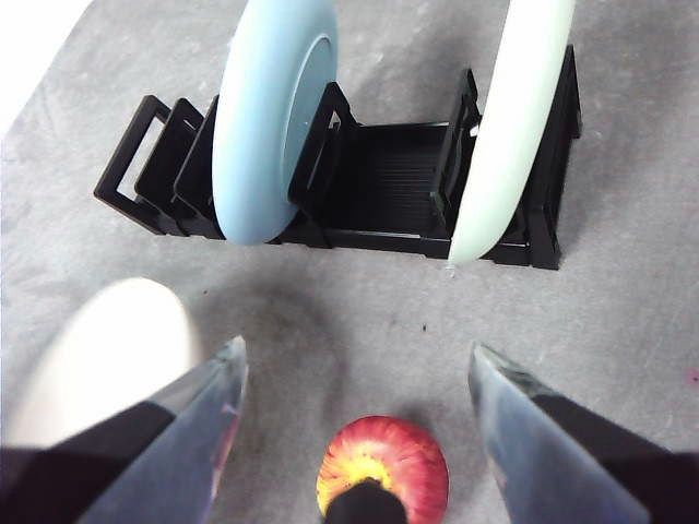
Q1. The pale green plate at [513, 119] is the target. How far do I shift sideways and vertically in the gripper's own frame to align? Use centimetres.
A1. 6.4 centimetres right, then 5.3 centimetres up

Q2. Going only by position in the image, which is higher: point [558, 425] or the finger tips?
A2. The finger tips

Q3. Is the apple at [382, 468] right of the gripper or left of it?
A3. Right

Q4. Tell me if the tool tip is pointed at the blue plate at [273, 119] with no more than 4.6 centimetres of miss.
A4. No

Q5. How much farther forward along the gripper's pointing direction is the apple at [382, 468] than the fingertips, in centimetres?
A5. 8.6 centimetres

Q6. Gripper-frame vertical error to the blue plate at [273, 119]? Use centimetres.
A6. 4.6 centimetres up

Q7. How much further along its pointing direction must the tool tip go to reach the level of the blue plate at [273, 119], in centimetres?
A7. 17.8 centimetres

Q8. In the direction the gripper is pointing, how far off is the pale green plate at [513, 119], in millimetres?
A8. 94 millimetres

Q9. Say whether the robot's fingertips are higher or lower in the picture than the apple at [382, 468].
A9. Higher

